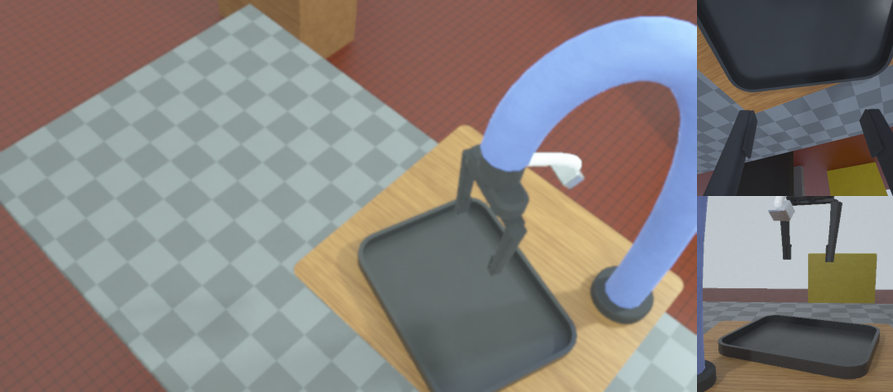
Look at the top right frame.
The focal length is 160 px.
> Give me the direct distance from the tray located at column 800, row 39 to the surface at column 768, row 98. A rough figure will do.
159 mm
> camera to the tray located at column 800, row 39 distance pls
A rough figure will do.
256 mm
> From where this photo was taken, how far away is the surface at column 747, row 188? A rough figure will do.
1677 mm
> The surface at column 811, row 118 is how far from the camera? A rough figure will do.
422 mm
> dist the surface at column 833, row 136 to the surface at column 756, row 32? A rough figure will do.
380 mm
